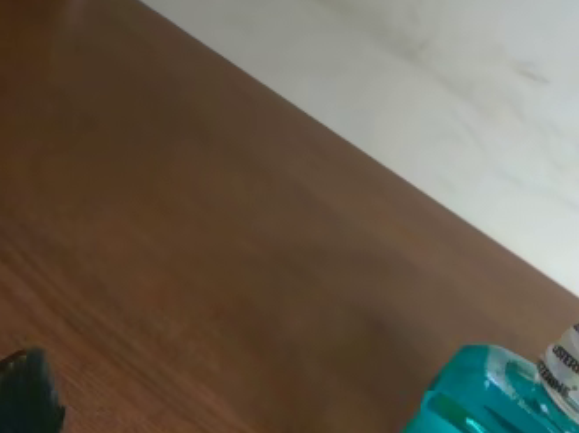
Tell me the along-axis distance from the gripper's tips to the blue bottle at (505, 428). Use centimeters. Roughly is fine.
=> 6 centimeters
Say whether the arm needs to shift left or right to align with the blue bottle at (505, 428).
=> Right
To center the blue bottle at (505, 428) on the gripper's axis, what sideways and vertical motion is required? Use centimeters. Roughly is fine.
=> 6 centimeters right; 9 centimeters down
